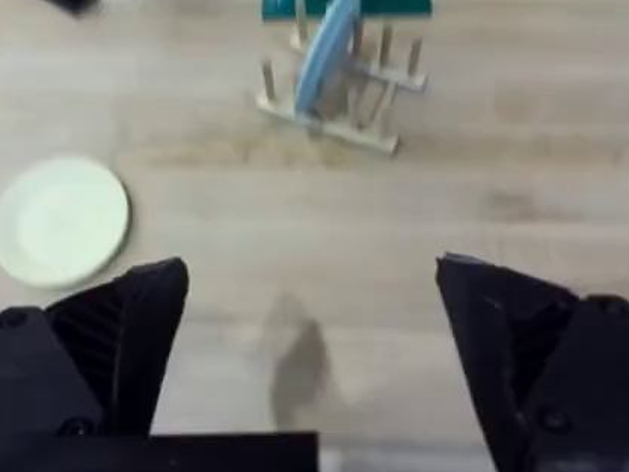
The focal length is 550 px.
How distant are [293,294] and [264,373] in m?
0.064

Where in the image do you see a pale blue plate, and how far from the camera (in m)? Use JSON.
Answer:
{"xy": [328, 45], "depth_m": 0.385}

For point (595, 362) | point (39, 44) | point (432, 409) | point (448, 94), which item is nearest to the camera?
point (595, 362)

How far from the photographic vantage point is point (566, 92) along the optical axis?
485 millimetres

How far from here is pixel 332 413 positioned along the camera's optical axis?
0.409 metres

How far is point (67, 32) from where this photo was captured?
0.526 metres

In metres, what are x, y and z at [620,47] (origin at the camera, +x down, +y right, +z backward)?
(-0.171, 0.276, -0.498)

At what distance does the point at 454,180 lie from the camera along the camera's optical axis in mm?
463

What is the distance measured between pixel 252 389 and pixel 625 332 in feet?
1.070

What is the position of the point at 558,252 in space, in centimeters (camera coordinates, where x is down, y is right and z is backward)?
(1.3, 19.3, -44.0)

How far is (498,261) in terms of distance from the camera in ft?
1.441

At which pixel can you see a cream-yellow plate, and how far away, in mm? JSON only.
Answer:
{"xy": [62, 219], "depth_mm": 458}

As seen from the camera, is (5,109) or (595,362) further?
(5,109)

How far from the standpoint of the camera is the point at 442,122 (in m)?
0.480

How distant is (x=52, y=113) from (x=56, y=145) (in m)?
0.034

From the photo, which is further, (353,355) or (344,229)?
(344,229)

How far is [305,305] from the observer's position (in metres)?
0.434

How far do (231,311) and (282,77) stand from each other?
0.713 feet

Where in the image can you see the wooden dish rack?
(340, 91)

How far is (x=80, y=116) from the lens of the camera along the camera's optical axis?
19.50 inches
